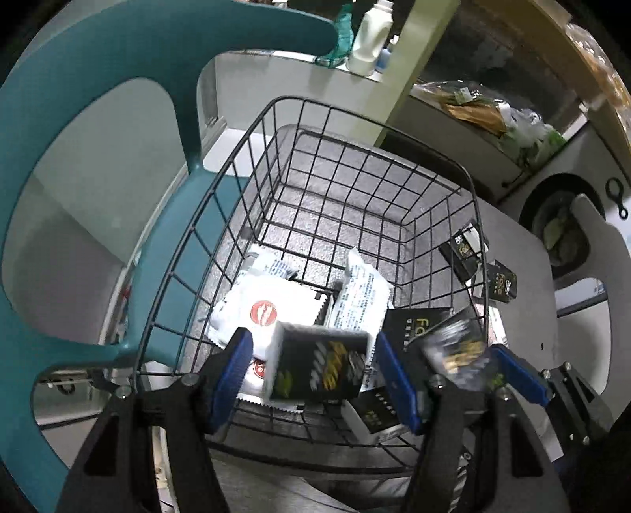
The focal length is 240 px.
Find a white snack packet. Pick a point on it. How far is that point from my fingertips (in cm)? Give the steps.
Where the fingertips would meet: at (312, 331), depth ~ 13.1 cm
White snack packet: at (360, 307), depth ~ 18.7 cm
Forward = object depth - fingertip depth = 18.7 - 13.1 = 5.6 cm
Right of the fingertips ~ 3.7 cm
Down from the fingertips ~ -0.4 cm
Straight-line distance = sqrt(forward**2 + right**2 + down**2) = sqrt(5.6**2 + 3.7**2 + (-0.4)**2) = 6.7 cm
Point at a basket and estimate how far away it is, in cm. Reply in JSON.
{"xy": [318, 195], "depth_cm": 29.1}
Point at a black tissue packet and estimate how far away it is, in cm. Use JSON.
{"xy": [404, 324], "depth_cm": 18.2}
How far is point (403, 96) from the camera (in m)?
0.346
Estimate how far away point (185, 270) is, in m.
0.271
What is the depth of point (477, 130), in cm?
66.7
